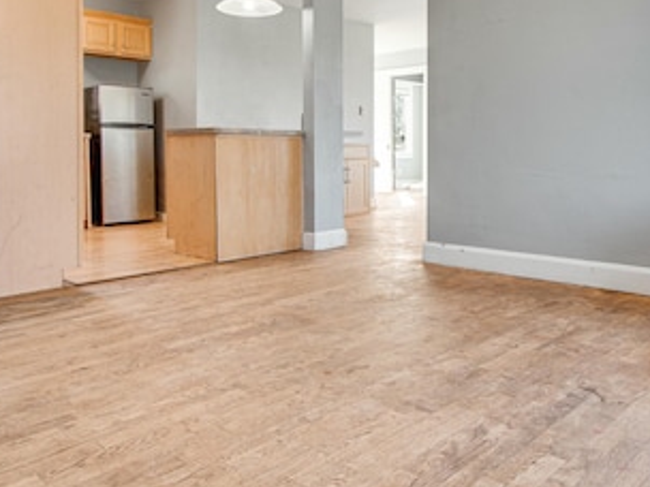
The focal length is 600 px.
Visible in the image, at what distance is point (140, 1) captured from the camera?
7.37 metres

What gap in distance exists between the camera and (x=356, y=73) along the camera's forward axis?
334 inches

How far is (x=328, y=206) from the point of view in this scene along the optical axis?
5130 mm

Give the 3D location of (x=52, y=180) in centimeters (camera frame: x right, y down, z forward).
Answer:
(-162, -40, 375)

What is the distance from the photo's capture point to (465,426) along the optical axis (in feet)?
5.98

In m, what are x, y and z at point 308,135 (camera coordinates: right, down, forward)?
(-0.12, -0.92, 4.96)

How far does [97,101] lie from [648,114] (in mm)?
5721

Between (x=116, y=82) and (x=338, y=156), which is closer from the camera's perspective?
(x=338, y=156)

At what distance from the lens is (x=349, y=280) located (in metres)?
3.89

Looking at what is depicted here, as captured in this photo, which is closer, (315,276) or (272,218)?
(315,276)

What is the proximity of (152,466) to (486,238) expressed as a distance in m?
2.97

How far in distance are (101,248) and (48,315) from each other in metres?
2.20

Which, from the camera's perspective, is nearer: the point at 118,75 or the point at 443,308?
the point at 443,308

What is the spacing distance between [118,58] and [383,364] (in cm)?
637

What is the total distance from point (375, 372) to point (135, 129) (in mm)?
5637

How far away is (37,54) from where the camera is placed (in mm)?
3577

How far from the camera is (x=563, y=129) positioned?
11.8ft

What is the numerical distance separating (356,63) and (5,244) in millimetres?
5940

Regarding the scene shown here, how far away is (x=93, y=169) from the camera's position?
22.6 feet

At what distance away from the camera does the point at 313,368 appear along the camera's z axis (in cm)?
235

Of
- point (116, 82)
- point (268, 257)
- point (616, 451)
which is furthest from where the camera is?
point (116, 82)

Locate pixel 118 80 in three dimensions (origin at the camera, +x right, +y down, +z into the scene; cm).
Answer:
(-253, -206, 749)

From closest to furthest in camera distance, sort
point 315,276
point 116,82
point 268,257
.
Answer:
point 315,276 → point 268,257 → point 116,82
